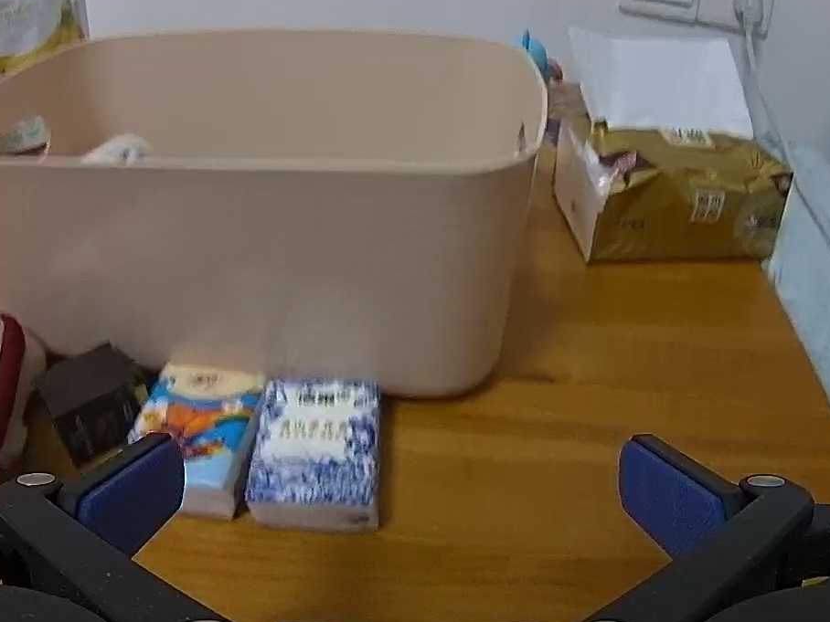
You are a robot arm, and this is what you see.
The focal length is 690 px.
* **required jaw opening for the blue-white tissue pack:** 1.9 inches
